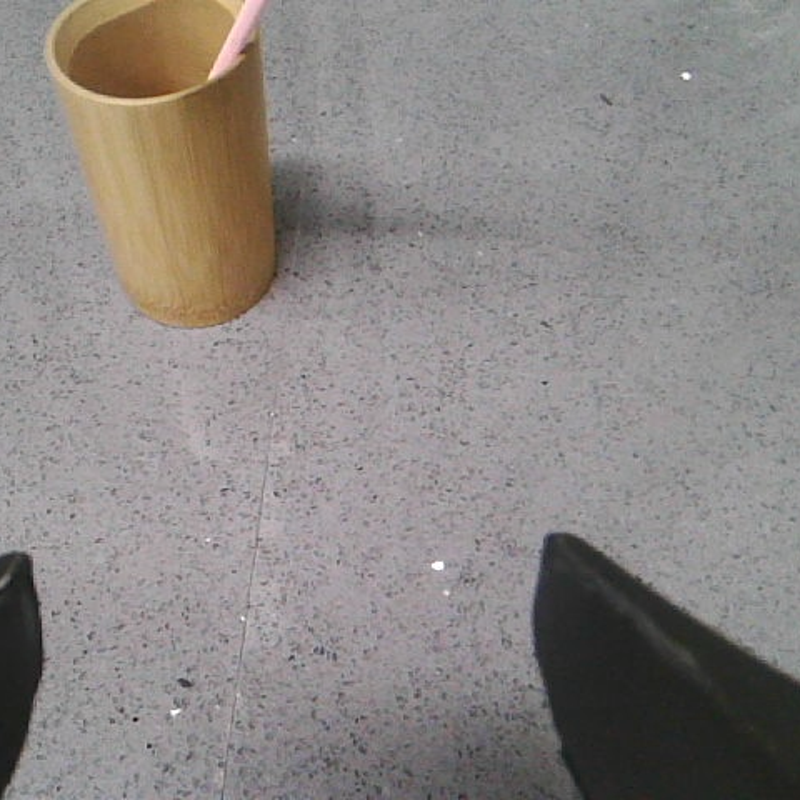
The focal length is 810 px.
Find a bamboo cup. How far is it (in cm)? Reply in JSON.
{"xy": [172, 175], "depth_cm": 30.8}
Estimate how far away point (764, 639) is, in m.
0.30
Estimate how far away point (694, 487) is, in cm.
33.2
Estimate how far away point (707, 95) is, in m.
0.47
